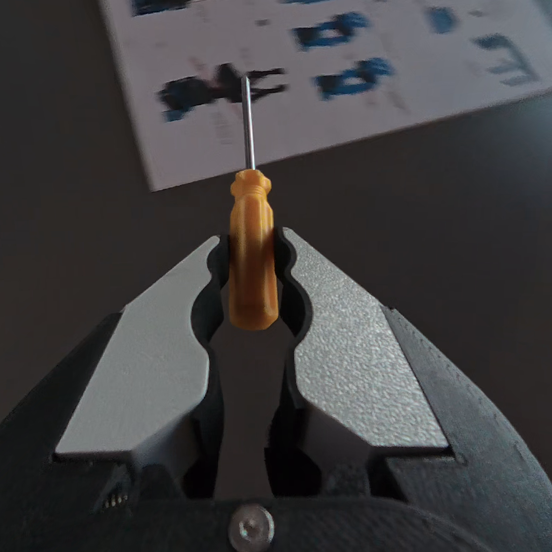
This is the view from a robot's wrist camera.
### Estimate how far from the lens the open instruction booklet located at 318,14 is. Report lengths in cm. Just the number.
24.6

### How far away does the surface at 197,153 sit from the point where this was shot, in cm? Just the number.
20.9

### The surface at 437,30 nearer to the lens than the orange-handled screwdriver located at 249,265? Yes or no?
No.

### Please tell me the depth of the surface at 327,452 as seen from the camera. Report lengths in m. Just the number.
0.071

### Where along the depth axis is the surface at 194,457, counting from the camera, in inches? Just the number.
2.9

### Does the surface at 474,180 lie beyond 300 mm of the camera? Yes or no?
No.

